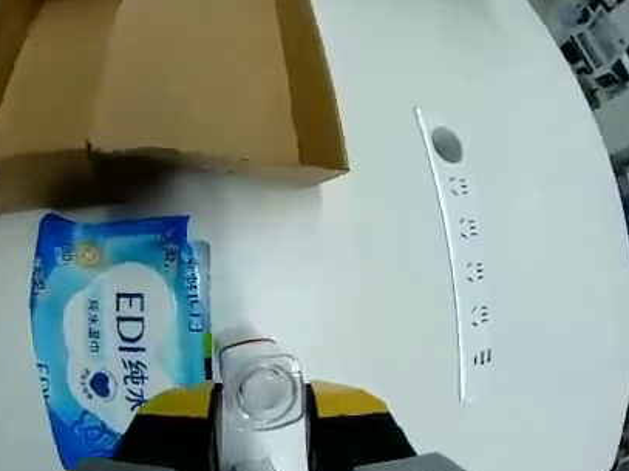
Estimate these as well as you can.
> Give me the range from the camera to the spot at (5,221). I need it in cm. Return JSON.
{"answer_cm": 17.2}
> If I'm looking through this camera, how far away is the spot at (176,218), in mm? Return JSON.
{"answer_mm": 183}
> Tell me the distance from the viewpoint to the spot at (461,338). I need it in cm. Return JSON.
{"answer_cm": 26.7}
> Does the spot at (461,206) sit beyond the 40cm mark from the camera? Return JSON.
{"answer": false}
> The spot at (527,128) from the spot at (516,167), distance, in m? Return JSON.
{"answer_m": 0.093}
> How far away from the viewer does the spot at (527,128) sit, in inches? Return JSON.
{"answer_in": 14.8}
